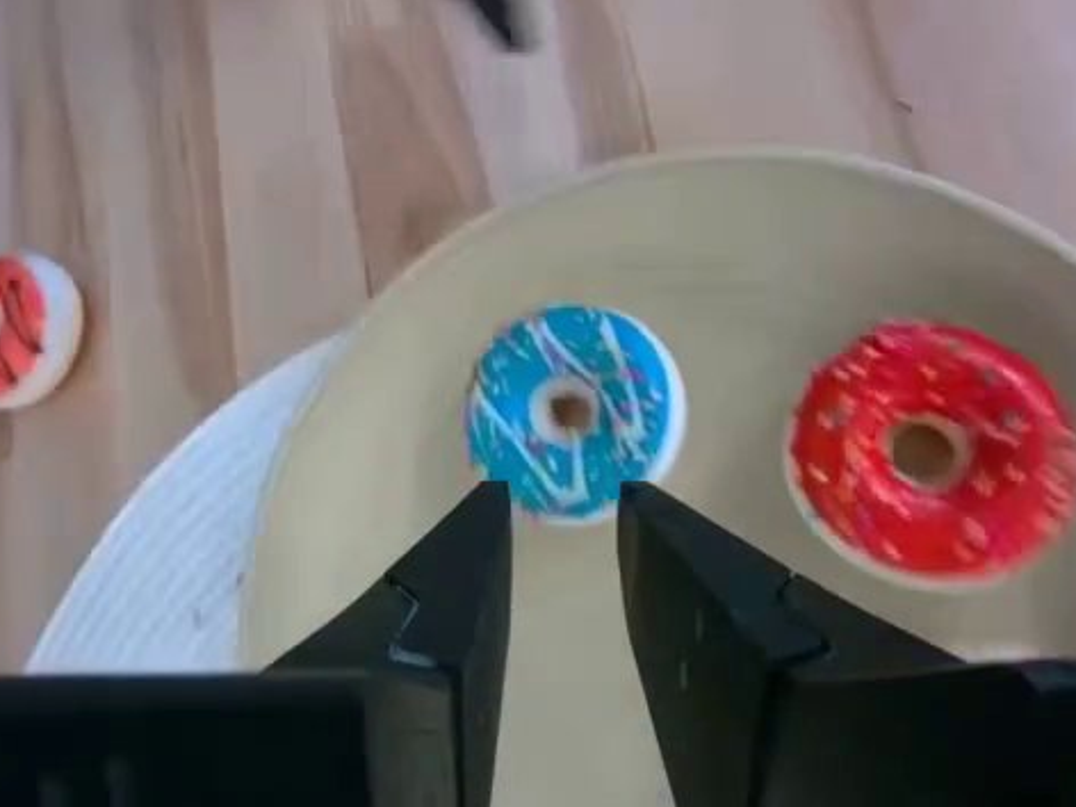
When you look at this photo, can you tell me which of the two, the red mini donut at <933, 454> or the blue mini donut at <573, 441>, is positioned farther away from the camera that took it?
The blue mini donut.

